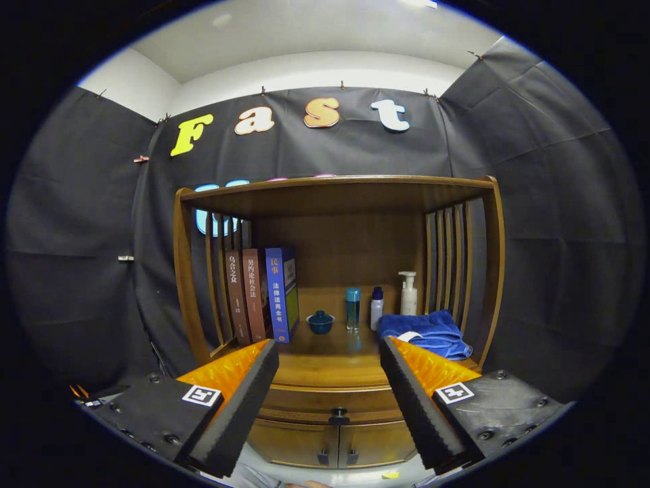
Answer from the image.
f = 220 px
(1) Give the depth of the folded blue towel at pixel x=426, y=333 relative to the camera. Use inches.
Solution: 17 inches.
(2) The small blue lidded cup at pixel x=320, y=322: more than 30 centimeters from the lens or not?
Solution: Yes.
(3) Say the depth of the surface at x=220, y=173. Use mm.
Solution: 906 millimeters.
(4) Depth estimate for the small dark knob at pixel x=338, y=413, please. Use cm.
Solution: 33 centimeters.
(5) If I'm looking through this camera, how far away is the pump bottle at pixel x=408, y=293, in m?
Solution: 0.59 meters.
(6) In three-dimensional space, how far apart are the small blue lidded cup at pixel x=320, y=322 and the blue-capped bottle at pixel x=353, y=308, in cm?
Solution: 10 centimeters.
